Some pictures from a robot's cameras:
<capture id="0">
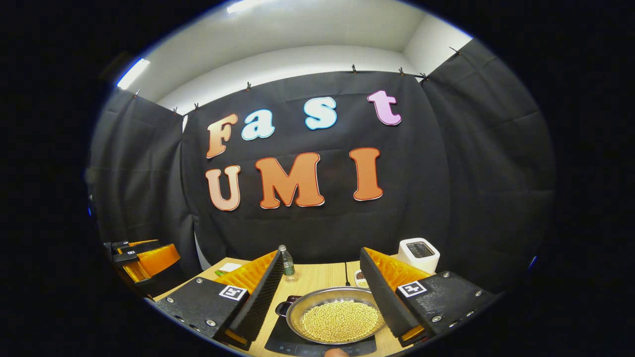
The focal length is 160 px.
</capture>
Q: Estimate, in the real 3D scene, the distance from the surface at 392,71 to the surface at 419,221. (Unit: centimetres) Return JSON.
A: {"answer_cm": 126.3}
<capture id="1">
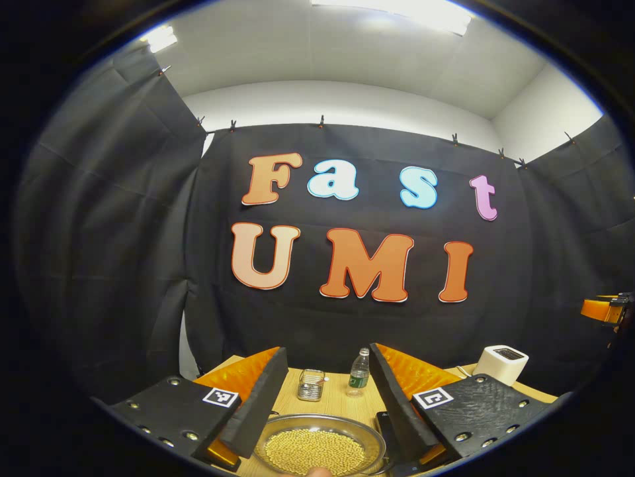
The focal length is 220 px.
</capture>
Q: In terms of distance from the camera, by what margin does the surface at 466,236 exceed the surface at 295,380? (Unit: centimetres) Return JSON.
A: {"answer_cm": 17.5}
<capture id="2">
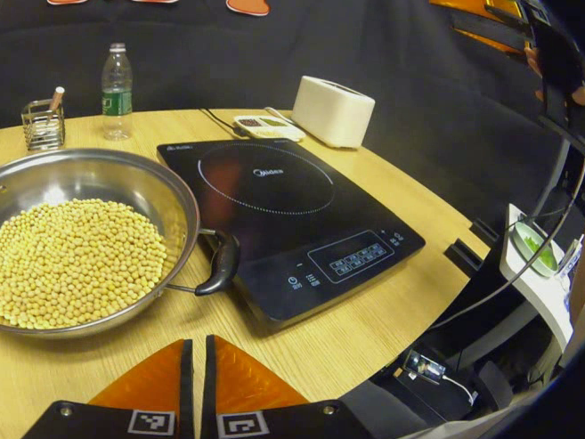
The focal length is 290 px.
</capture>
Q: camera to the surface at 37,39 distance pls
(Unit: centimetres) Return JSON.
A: {"answer_cm": 34.5}
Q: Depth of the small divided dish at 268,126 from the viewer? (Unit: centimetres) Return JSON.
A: {"answer_cm": 63.3}
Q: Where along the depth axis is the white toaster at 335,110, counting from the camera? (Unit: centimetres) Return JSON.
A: {"answer_cm": 60.4}
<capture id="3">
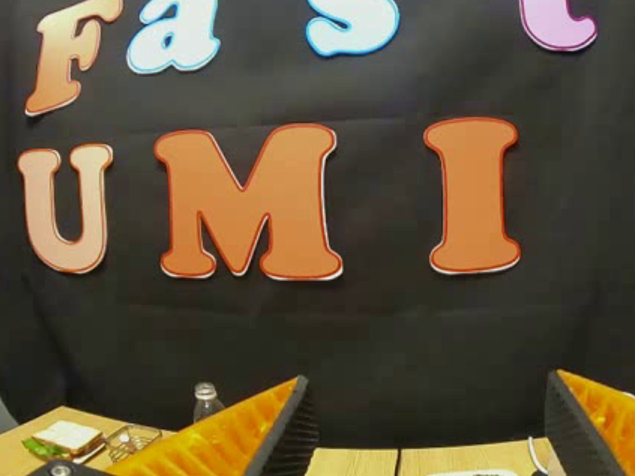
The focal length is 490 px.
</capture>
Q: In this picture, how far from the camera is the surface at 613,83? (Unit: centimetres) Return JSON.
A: {"answer_cm": 72.8}
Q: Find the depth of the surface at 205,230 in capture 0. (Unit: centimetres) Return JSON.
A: {"answer_cm": 84.8}
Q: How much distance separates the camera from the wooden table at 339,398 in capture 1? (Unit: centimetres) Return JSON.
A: {"answer_cm": 49.4}
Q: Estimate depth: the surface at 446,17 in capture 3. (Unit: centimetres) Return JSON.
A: {"answer_cm": 78.4}
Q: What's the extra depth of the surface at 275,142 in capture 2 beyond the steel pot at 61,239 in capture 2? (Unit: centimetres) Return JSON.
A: {"answer_cm": 26.5}
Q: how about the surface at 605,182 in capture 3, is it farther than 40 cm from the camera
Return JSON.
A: {"answer": true}
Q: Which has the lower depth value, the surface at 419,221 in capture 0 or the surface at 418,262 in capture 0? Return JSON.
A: {"answer": "surface at 418,262 in capture 0"}
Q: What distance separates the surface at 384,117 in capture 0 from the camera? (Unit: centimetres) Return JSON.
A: {"answer_cm": 79.4}
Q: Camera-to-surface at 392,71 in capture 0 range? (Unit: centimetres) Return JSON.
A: {"answer_cm": 83.2}
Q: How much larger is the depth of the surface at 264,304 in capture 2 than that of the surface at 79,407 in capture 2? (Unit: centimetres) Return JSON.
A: {"answer_cm": 16.5}
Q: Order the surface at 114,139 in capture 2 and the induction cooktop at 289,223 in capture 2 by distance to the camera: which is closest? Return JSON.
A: {"answer": "induction cooktop at 289,223 in capture 2"}
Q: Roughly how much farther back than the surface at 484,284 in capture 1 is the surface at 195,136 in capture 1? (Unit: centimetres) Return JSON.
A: {"answer_cm": 22.7}
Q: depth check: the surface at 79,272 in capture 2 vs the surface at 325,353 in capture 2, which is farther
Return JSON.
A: {"answer": "surface at 325,353 in capture 2"}
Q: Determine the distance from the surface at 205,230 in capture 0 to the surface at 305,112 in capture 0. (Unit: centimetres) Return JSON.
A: {"answer_cm": 111.1}
